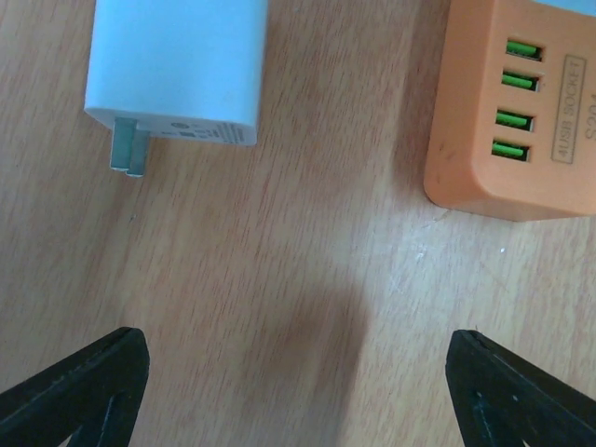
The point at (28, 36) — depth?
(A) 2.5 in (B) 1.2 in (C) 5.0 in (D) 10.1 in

C

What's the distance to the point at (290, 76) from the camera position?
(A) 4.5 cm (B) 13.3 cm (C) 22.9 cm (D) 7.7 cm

B

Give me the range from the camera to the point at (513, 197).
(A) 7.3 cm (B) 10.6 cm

B

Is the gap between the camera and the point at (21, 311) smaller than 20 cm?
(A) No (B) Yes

B

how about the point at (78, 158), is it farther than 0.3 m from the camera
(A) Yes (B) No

B

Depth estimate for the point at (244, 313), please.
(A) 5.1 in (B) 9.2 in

A

